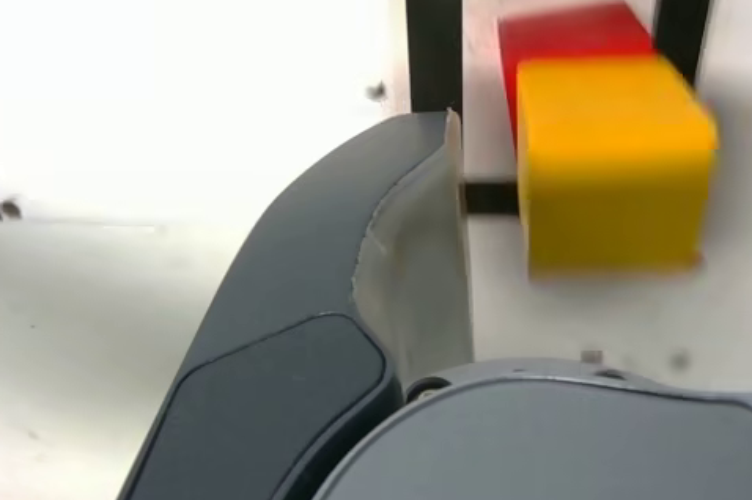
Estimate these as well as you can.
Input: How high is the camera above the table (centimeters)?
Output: 19.6 cm
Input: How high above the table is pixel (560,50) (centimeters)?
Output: 2.9 cm
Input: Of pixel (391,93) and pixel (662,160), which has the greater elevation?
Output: pixel (662,160)
